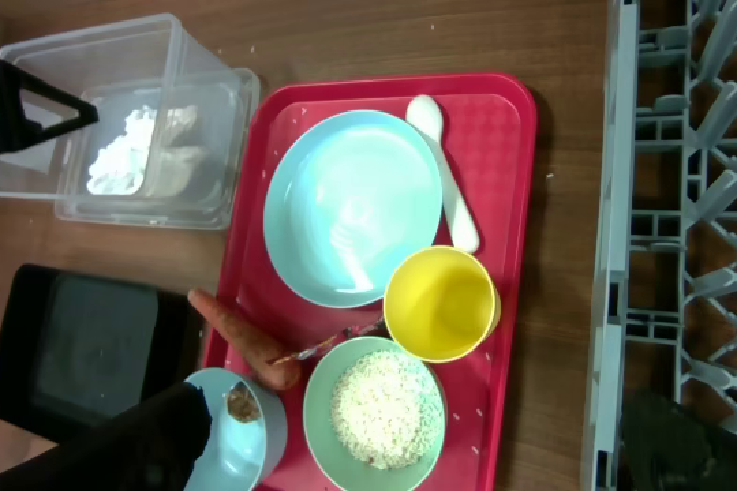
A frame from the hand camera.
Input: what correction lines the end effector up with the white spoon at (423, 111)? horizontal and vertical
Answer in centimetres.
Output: The offset is 0.9cm right and 1.4cm up.
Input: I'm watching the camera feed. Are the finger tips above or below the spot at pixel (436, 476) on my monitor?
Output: In the photo, the finger tips are above the spot at pixel (436, 476).
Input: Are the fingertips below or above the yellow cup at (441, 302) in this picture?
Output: The fingertips appear below the yellow cup at (441, 302) in the picture.
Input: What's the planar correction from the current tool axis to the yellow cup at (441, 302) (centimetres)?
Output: The gripper should go 2.3cm right and 12.3cm down.
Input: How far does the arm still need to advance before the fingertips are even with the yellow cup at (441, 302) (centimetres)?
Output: About 24.0cm, forward only.
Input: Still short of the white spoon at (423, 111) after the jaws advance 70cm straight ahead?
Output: no
